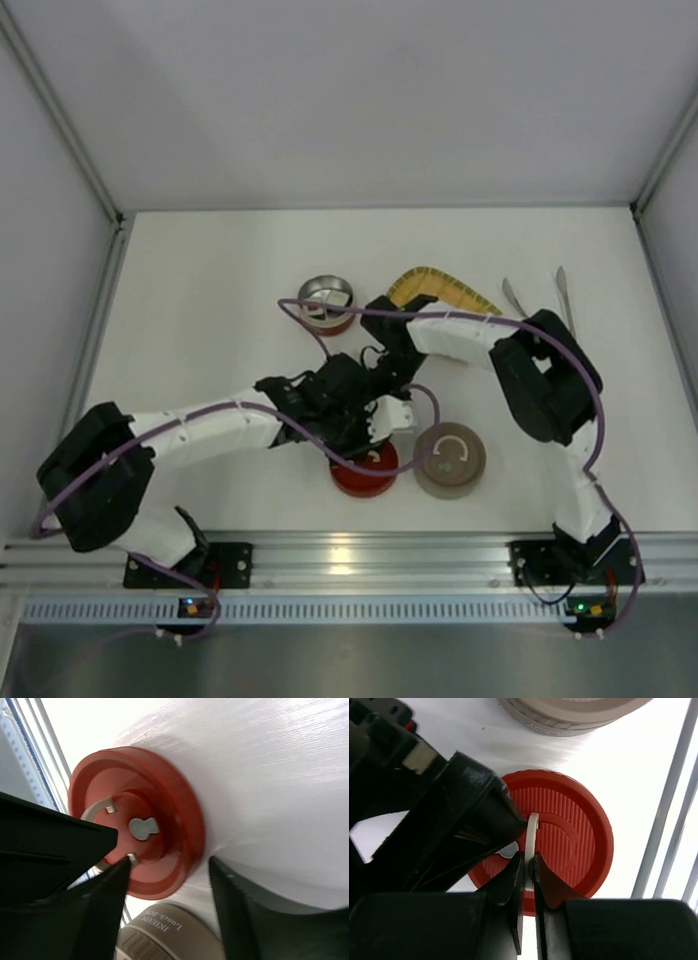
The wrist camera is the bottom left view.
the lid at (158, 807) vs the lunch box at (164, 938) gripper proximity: lid
